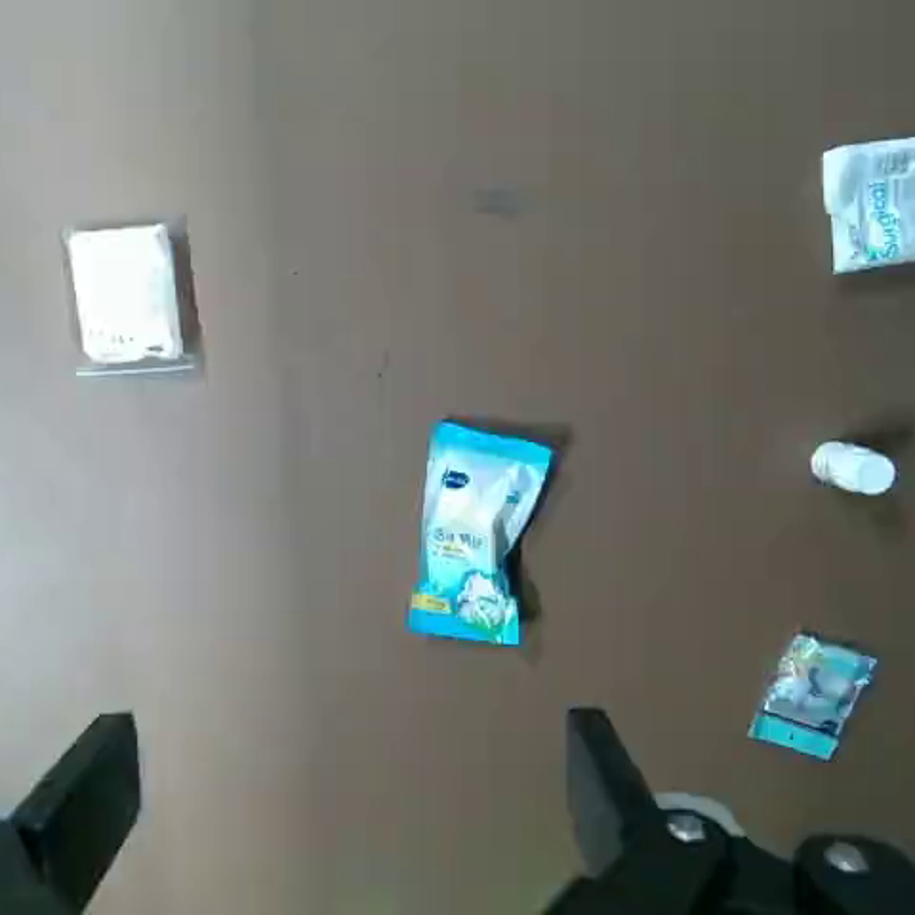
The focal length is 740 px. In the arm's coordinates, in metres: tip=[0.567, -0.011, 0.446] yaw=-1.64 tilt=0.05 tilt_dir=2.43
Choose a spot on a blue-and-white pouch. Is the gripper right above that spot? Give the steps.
Blue-and-white pouch: at (477, 532)
Where the gripper would land: (406, 443)
Error right in the image: about 0.057 m
Error up in the image: about -0.070 m
Image right, in the arm's axes = (cos(yaw), sin(yaw)) = (cos(-1.64), sin(-1.64)) = (-0.069, -0.998)
Image up, in the arm's axes = (-sin(yaw), cos(yaw)) = (0.998, -0.069)
Move = error right * image right + error up * image up = 0.057 * (-0.069, -0.998) + (-0.070) * (0.998, -0.069) = (-0.074, -0.052) m
New position = tip + move = (0.567, -0.011) + (-0.074, -0.052) = (0.493, -0.063) m
Distance to move = sqrt((-0.074)^2 + (-0.052)^2) = 0.090 m
Lined up (within 0.02 m)? 0.090 >= 0.02, so no
